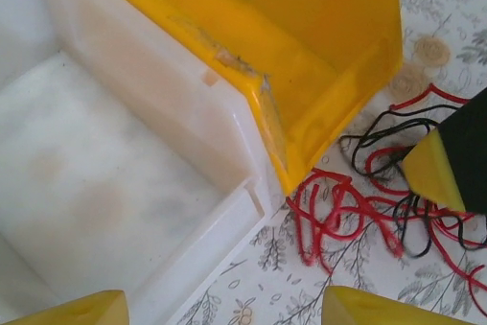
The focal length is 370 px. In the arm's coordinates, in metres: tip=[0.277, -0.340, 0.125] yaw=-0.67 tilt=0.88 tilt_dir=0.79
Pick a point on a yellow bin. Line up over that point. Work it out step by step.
Yellow bin: at (293, 18)
Going straight down, the gripper lands at: (198, 322)
Error right in the picture ≈ 0.061 m
Error up in the picture ≈ 0.186 m
Picture right, in the arm's axes = (cos(yaw), sin(yaw)) = (cos(-0.67), sin(-0.67)) = (0.784, -0.621)
Picture up, in the arm's axes = (-sin(yaw), cos(yaw)) = (0.621, 0.784)
Move = error right × picture right + error up × picture up = 0.061 × (0.784, -0.621) + 0.186 × (0.621, 0.784) = (0.163, 0.108) m
Goal = tip + move = (0.277, -0.340) + (0.163, 0.108) = (0.440, -0.232) m
Length of the move = √(0.163² + 0.108²) = 0.196 m
Lined up to begin with (within 0.02 m)? 0.196 ≥ 0.02, so no
